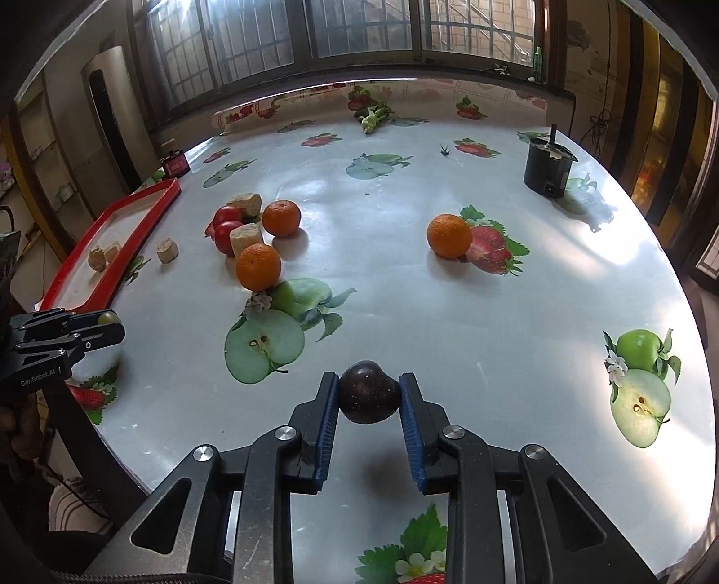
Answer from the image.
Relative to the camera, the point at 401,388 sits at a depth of 11.1 cm.
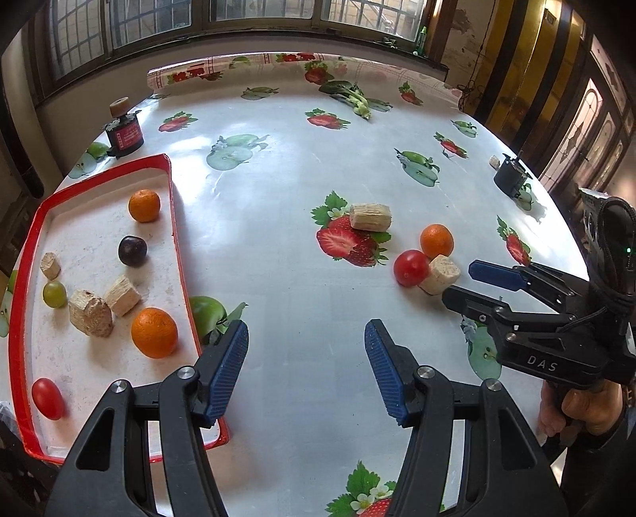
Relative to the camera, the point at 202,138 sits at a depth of 31.1 cm.
